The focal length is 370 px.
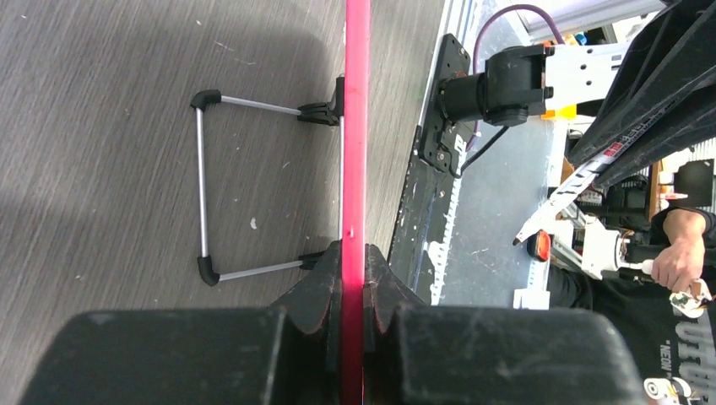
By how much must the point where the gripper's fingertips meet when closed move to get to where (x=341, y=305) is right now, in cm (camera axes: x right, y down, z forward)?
(-0.2, 0.7, -6.0)

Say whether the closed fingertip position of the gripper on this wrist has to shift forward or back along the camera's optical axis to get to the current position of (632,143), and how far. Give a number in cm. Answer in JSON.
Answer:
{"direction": "forward", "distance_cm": 3.1}

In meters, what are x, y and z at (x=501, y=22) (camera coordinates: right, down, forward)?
(0.265, -0.335, 0.664)

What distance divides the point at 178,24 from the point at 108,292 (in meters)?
0.204

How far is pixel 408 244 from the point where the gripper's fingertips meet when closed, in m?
0.346

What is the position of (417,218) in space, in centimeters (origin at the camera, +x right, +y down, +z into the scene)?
(8.2, 1.9, 49.9)

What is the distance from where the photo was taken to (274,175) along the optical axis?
0.342m

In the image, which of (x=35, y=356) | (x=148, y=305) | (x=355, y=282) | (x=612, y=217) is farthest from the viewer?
(x=612, y=217)

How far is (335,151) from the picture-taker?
1.291 ft

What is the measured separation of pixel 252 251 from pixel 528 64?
36.7 cm

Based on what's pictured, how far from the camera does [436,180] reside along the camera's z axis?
52.5cm

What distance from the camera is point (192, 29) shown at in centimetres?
28.5

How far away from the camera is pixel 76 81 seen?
0.771 feet

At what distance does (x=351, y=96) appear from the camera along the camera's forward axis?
9.9 cm

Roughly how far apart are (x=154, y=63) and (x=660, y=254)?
1.123 meters

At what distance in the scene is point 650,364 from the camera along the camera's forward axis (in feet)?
2.912

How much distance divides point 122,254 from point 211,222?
0.067 meters

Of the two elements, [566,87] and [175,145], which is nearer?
[175,145]

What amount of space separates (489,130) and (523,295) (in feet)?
1.167

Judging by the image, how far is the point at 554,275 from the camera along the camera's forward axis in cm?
96.5

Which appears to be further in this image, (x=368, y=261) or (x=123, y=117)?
(x=123, y=117)

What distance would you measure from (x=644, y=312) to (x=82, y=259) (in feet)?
4.010

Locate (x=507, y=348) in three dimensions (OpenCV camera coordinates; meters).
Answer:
(0.013, 0.012, 0.031)

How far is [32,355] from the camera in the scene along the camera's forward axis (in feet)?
0.736

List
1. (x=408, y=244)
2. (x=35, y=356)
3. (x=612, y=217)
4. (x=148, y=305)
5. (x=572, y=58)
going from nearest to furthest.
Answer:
1. (x=35, y=356)
2. (x=148, y=305)
3. (x=572, y=58)
4. (x=408, y=244)
5. (x=612, y=217)

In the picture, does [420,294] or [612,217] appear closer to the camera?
[420,294]

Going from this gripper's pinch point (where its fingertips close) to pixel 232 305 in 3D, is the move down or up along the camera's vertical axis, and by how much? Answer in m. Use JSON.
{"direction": "down", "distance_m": 0.070}
